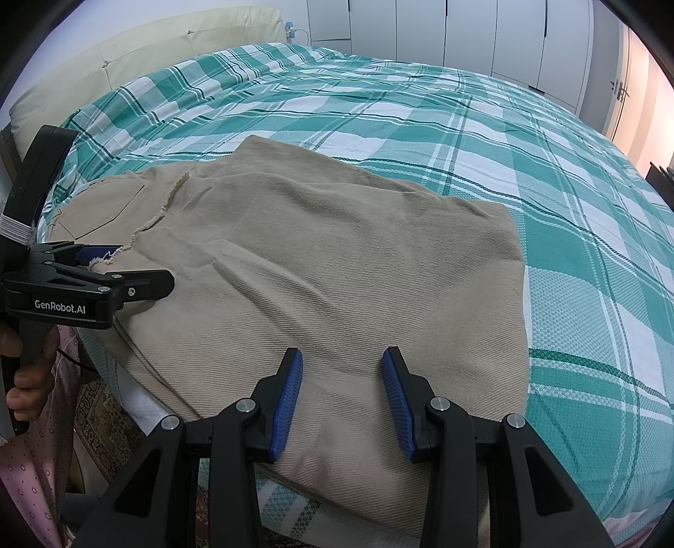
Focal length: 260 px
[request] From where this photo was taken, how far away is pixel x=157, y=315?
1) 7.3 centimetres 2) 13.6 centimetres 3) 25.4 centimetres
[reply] 2
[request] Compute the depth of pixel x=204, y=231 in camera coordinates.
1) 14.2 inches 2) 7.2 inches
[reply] 2
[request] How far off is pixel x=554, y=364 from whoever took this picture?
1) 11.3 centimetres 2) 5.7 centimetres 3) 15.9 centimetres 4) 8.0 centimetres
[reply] 1
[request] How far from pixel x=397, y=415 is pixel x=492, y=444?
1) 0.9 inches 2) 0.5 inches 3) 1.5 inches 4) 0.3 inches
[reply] 3
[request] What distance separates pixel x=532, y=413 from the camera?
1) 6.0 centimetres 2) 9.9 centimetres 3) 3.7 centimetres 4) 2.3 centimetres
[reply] 2
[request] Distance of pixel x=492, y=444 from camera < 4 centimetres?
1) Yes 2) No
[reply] 2
